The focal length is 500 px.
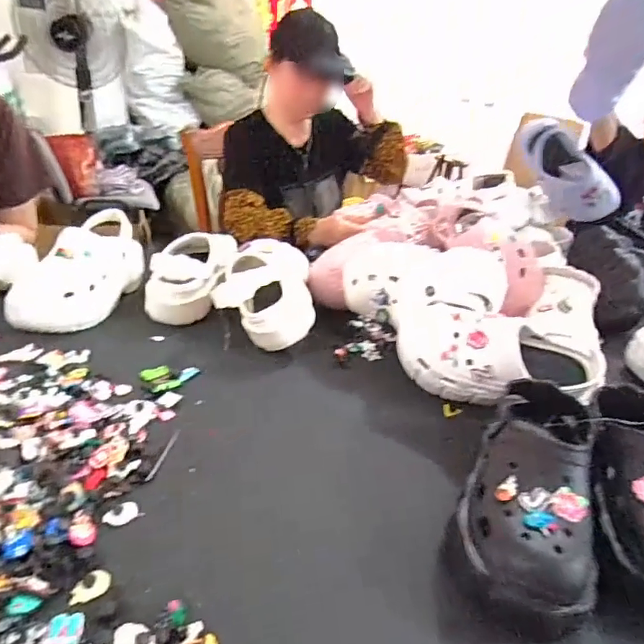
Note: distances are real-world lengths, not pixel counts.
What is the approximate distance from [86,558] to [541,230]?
993 mm

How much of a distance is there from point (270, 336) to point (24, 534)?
1.209ft

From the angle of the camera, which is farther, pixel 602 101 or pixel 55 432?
pixel 602 101

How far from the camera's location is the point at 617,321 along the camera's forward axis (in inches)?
36.36

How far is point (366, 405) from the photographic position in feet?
2.125

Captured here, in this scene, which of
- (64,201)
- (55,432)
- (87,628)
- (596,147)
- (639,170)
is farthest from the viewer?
(64,201)

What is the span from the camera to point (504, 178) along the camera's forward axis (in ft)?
3.906

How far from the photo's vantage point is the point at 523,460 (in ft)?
1.445

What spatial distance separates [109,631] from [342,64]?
3.778 ft

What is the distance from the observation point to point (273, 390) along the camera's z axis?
65.0 centimetres

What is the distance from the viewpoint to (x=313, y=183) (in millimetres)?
1334

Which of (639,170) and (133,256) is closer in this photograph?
(133,256)

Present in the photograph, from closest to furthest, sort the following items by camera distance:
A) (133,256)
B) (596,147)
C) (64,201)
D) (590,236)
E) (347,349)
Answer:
(347,349) → (133,256) → (590,236) → (596,147) → (64,201)

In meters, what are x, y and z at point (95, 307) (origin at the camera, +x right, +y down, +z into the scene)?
(-0.330, -0.021, 0.723)

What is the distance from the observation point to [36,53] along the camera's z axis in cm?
233.2

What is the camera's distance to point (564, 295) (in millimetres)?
764

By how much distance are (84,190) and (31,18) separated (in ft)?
2.891

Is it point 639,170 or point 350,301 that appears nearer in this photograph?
point 350,301

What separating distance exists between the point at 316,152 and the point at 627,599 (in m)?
1.160

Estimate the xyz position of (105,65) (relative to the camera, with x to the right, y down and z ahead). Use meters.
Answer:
(-1.054, -1.250, 2.422)

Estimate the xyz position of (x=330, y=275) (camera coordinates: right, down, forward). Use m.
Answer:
(0.014, -0.077, 0.814)

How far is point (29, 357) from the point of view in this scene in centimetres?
64.2

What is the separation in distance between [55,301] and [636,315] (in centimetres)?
94.5
